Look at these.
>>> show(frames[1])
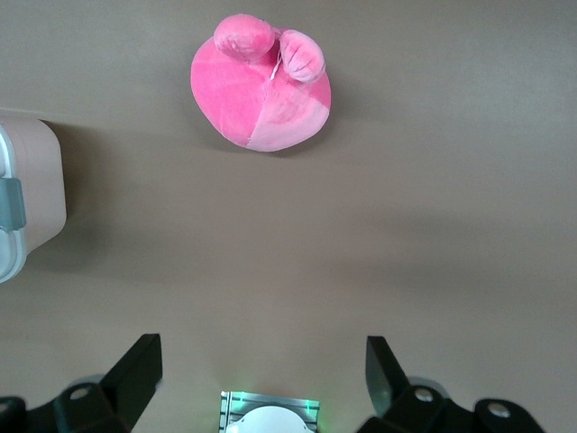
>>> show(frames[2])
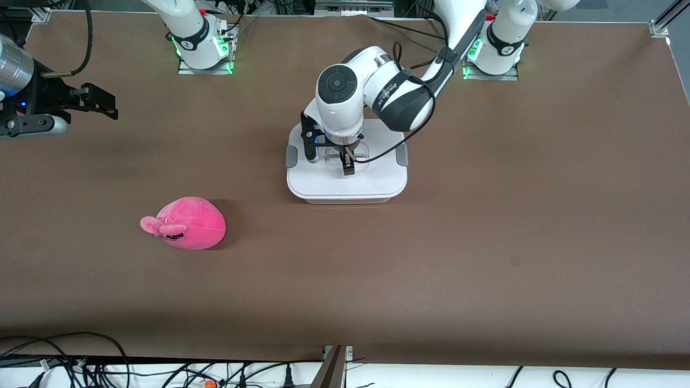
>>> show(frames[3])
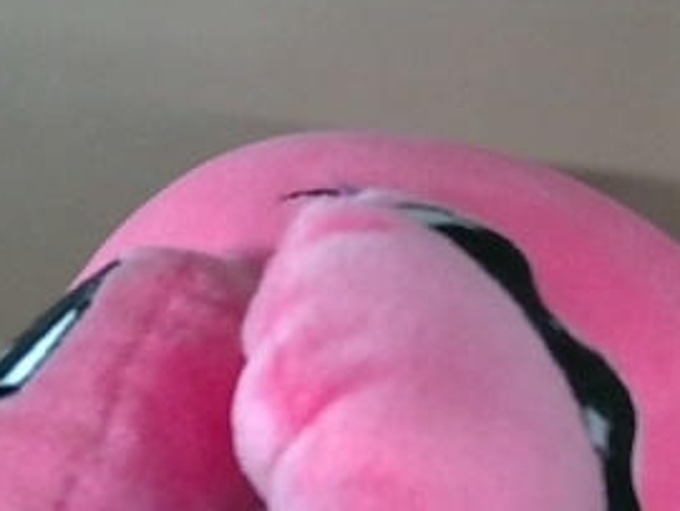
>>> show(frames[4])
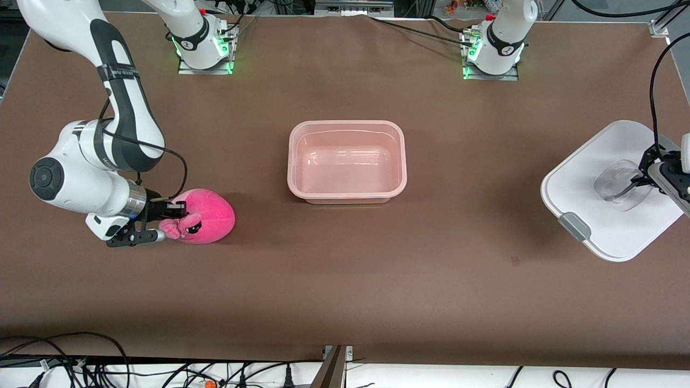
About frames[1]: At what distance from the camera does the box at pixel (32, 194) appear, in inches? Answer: 18.4
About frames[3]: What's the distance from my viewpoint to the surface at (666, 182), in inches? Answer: 11.0
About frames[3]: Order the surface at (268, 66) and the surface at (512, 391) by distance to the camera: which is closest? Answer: surface at (512, 391)
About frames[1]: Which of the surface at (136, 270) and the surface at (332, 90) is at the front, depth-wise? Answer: surface at (332, 90)
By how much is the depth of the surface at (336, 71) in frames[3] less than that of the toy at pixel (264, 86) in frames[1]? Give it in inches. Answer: 3.1
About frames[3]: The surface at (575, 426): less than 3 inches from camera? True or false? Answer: false
